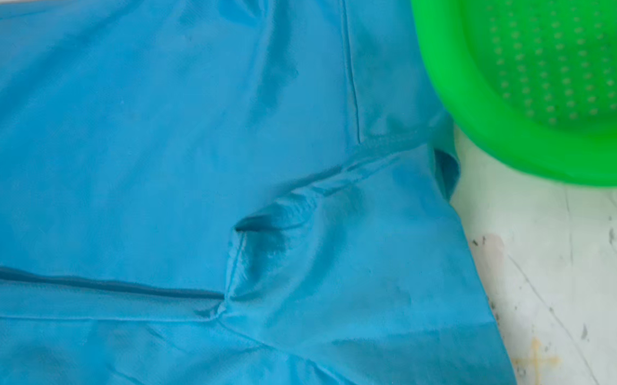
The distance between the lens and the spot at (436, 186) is 20 cm.
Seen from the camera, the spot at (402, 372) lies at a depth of 18 cm.
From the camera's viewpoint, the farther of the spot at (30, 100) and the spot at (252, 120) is the spot at (30, 100).
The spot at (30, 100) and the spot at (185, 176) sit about 13 cm from each other.
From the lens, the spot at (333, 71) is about 25 cm away.
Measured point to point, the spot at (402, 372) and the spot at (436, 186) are 10 cm apart.
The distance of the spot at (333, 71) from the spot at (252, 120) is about 6 cm.
